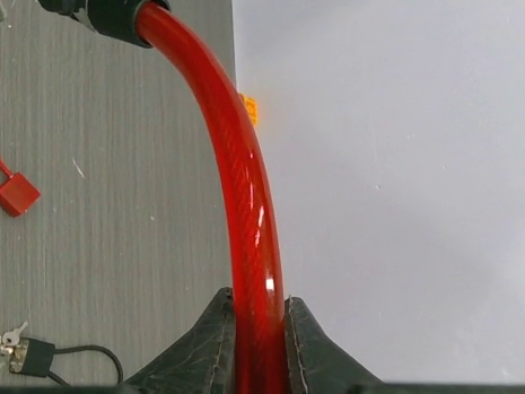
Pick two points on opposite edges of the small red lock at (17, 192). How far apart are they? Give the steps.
Real size ≈ 3.5 cm
Edge pixels: (3, 207), (28, 181)
Size in pixels = √((28 − 3)² + (207 − 181)²) = 36 px
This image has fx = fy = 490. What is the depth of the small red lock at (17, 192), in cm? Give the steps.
Distance from the camera = focal length × real size ÷ size in pixels = 490 × 3.5 ÷ 36 = 47.6 cm
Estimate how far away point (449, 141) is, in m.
0.709
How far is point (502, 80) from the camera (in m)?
0.681
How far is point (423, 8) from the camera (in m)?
0.750
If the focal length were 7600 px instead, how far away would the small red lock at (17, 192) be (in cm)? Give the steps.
Distance from the camera = focal length × real size ÷ size in pixels = 7600 × 3.5 ÷ 36 = 738.9 cm
